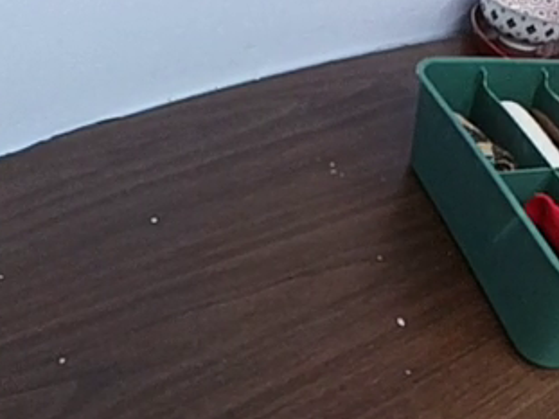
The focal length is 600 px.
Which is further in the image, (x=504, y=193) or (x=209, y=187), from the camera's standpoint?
(x=209, y=187)

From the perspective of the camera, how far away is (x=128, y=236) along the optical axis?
396 millimetres

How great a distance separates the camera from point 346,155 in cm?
47.1

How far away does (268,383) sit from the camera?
31.7 centimetres

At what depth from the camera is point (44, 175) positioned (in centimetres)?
44.1

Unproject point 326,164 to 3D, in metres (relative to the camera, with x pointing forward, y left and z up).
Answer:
(0.463, -0.036, 0.034)

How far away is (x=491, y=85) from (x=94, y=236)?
0.31 meters

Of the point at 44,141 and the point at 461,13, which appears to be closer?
the point at 44,141

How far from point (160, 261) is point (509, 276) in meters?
0.21

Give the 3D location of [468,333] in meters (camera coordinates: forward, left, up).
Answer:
(0.345, -0.113, -0.074)

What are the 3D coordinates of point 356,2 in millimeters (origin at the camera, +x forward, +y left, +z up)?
(594, -76, 213)

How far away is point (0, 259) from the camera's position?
37.7cm

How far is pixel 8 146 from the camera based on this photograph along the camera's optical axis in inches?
18.84

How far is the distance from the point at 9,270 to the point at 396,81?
0.39m

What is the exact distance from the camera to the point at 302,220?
0.41 meters

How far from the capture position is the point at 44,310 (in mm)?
347

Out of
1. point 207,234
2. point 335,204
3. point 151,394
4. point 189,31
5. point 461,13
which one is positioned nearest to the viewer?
point 151,394

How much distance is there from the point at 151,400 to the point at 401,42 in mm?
510

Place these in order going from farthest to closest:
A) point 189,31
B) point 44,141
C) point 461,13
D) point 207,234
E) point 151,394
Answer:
point 461,13, point 189,31, point 44,141, point 207,234, point 151,394

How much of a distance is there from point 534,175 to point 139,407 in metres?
0.28

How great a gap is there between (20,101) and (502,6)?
485 mm

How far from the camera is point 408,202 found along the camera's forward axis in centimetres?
43.3
